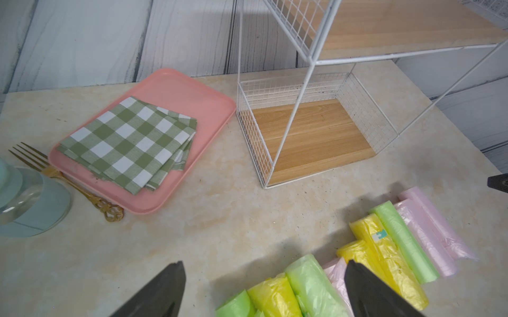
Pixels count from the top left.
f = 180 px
Would you say the green roll located at (420, 265) is less than 700 mm from the gripper's fingertips? Reply YES or NO. YES
Is the separation between the thin golden fork and the tool tip below 200 mm? Reply YES or NO. NO
gripper to the pink roll located at (456, 247): go left or go right? Right
image from the wrist: is it up or down to get on the pink tray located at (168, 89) Up
tcp to the pink tray along the approach axis, how far Around 389 mm
Along the approach direction, how far is the pink roll located at (456, 247) past the fingertips? Around 165 mm
